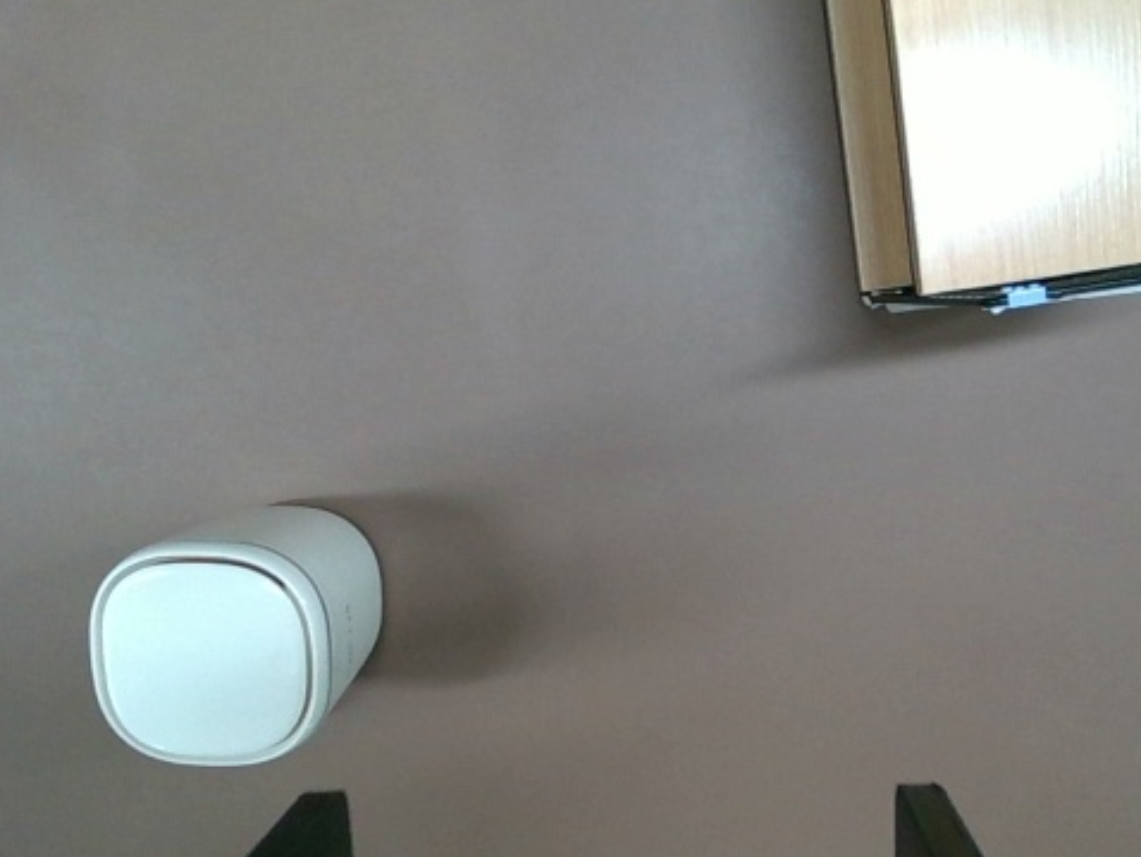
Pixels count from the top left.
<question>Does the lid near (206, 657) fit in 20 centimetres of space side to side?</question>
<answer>Yes.</answer>
